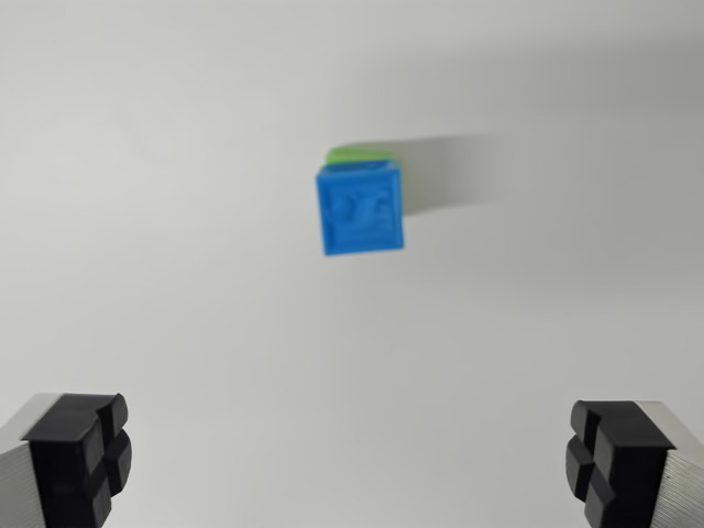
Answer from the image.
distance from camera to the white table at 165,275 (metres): 0.480
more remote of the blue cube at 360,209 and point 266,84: point 266,84
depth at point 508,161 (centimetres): 45.0
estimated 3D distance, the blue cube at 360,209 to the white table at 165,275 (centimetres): 21.1
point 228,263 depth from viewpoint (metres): 0.477
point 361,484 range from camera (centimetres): 53.7
